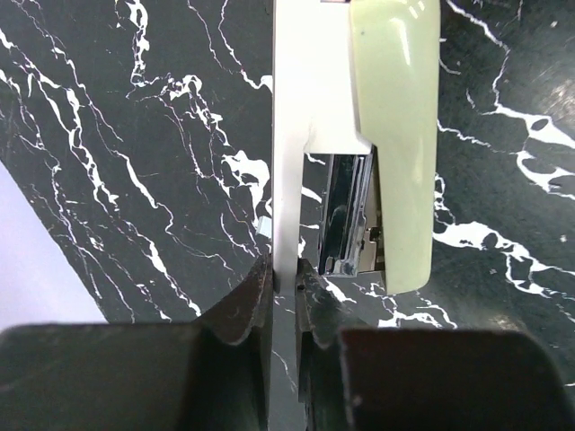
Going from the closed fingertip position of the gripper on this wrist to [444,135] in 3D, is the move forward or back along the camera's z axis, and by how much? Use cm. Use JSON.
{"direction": "forward", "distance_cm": 3.5}

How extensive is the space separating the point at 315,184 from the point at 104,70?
0.206 m

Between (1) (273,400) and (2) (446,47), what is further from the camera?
(1) (273,400)

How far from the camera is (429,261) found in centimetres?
12.3

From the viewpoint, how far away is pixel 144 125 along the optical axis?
0.278 meters

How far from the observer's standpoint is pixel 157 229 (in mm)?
295

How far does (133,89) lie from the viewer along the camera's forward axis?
0.276 meters

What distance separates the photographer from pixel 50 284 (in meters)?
0.372

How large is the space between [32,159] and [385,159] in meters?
0.390

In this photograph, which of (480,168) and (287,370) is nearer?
(480,168)

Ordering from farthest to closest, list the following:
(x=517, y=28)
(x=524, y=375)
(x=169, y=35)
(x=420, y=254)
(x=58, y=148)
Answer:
(x=58, y=148), (x=169, y=35), (x=517, y=28), (x=420, y=254), (x=524, y=375)

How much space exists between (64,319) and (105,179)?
6.43 inches

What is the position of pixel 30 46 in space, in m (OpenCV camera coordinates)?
(-0.240, -0.160, 0.321)

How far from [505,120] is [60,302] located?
0.425 metres

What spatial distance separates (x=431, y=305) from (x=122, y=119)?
0.890 feet

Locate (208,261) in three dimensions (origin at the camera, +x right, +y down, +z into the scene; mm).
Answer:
(-63, 34, 277)

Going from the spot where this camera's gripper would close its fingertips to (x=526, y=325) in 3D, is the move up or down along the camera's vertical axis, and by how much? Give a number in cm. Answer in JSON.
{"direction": "down", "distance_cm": 3.8}

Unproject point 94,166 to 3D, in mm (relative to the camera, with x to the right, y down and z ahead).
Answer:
(-176, -47, 315)

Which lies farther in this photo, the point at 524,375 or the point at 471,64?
the point at 471,64

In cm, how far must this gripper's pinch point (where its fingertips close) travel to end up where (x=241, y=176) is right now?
11.4

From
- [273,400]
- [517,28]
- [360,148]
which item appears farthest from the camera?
[273,400]

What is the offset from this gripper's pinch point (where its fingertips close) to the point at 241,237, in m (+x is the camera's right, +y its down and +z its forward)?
(-0.033, -0.006, 0.108)

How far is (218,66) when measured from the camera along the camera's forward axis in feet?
0.778

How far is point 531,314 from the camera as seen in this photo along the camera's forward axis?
184 millimetres

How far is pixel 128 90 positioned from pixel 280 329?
222mm

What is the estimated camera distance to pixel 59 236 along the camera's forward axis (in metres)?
0.362

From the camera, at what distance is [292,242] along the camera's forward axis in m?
0.117
